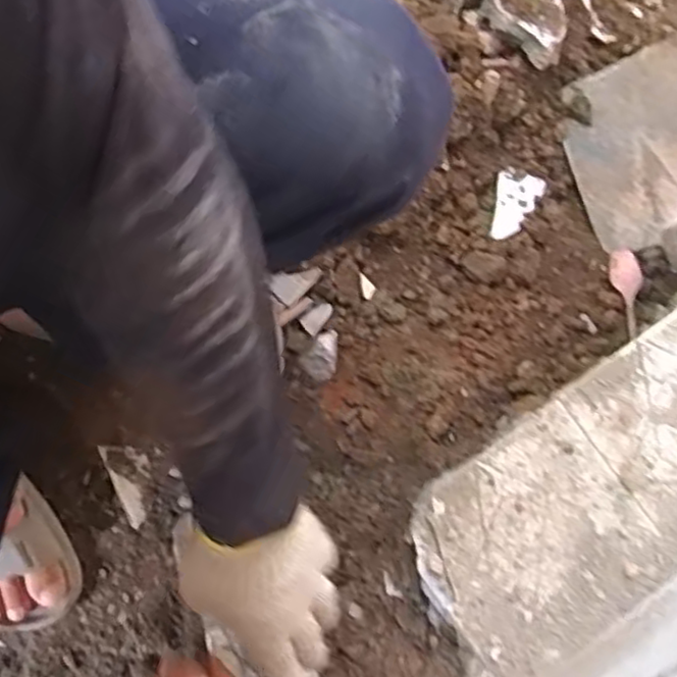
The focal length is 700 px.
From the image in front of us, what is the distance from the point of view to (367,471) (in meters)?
0.72

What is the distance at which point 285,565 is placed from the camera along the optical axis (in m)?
0.44

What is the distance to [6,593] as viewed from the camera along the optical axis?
640mm

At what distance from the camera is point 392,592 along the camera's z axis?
0.67 meters

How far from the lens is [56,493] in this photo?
0.68m

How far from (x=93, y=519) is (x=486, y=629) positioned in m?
0.38

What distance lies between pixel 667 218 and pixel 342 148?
1.932 feet

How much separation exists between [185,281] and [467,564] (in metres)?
0.43

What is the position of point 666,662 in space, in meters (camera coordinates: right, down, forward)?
(0.231, 0.228, 0.491)

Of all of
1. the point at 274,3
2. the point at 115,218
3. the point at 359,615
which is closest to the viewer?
the point at 115,218

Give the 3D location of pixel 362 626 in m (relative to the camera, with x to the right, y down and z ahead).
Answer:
(0.023, 0.278, 0.673)

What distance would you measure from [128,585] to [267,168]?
0.49m

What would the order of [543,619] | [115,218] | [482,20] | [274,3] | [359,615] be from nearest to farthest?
1. [115,218]
2. [274,3]
3. [543,619]
4. [359,615]
5. [482,20]

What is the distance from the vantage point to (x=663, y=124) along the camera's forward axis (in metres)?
0.78

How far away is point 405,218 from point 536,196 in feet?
0.55

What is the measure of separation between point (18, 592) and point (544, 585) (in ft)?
1.57

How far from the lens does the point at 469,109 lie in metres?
0.73

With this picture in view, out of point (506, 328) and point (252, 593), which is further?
point (506, 328)

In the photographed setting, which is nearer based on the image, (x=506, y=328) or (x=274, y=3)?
(x=274, y=3)

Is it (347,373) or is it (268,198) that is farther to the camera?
(347,373)

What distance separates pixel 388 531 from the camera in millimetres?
680

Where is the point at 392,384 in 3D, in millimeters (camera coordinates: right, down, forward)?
(58, 50, 751)

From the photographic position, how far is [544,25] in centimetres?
71.5
